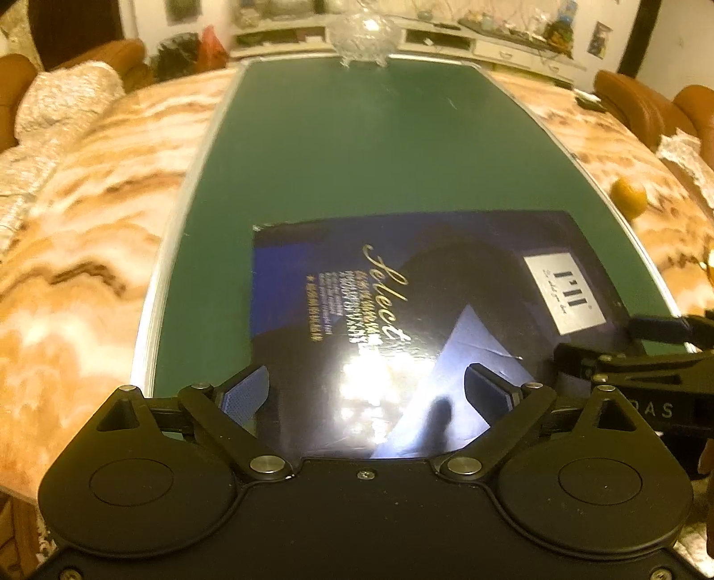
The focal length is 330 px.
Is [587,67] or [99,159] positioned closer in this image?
[99,159]

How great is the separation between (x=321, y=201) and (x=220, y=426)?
10.95 inches

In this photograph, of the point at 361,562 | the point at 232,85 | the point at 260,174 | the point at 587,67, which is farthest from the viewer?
the point at 587,67

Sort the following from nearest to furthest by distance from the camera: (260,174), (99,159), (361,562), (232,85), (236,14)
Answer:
(361,562)
(260,174)
(99,159)
(232,85)
(236,14)

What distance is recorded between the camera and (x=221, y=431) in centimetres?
7.0

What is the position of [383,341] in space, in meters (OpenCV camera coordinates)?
(0.010, 0.029, 0.175)

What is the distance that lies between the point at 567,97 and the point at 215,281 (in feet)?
3.23

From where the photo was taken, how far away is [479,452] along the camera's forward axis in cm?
6.3

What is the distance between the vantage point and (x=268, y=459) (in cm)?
6.1

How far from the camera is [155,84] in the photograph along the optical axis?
1.44m

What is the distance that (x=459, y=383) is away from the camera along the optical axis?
0.17m

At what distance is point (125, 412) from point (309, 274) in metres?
0.14

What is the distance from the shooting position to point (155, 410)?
7.9 cm

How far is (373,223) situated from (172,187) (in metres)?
0.28

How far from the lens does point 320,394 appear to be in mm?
157

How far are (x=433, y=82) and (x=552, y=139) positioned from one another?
0.25 metres

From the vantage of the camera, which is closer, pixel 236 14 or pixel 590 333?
pixel 590 333

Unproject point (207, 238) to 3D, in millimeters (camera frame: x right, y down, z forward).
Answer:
(-148, -46, 287)

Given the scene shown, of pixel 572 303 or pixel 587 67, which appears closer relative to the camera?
pixel 572 303

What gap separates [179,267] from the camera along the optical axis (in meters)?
0.27

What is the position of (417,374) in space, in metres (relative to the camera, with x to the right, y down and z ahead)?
(0.027, 0.045, 0.166)

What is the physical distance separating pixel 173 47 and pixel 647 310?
2.30 metres

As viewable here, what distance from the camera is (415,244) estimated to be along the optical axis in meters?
0.22
